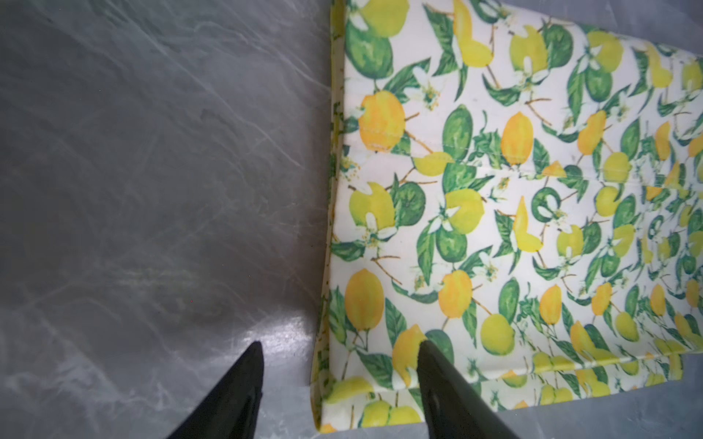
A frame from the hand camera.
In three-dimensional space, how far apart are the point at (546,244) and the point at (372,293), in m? Straight line: 0.11 meters.
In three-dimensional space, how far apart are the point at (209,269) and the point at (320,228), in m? Straight line: 0.05 meters.
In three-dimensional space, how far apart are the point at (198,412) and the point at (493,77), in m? Straight line: 0.16 meters.
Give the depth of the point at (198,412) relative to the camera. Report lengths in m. Depth: 0.06 meters.
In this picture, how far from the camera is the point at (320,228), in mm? The point at (320,228) sits about 122 millimeters away.
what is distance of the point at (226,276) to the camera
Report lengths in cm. That's 11 centimeters.
